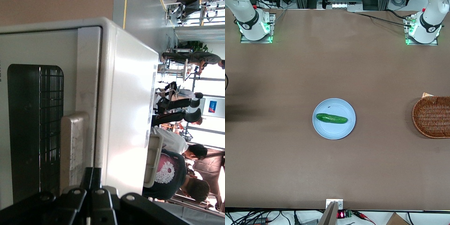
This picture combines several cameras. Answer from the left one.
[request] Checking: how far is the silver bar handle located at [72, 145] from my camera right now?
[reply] 14.8 centimeters
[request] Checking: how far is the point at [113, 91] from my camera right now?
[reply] 17.1 centimeters
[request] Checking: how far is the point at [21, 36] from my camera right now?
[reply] 19.6 centimeters
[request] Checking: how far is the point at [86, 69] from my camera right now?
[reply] 16.1 centimeters
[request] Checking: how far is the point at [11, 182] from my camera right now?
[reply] 27.1 centimeters
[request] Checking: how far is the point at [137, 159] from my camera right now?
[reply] 30.2 centimeters
